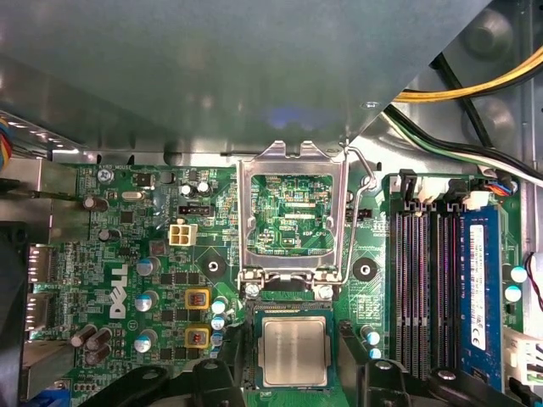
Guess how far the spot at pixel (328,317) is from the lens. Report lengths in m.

0.160

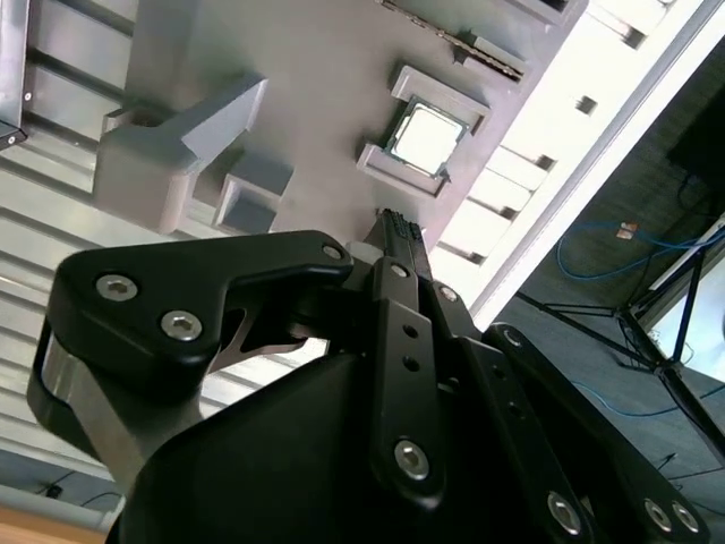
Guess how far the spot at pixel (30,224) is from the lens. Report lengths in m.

0.324

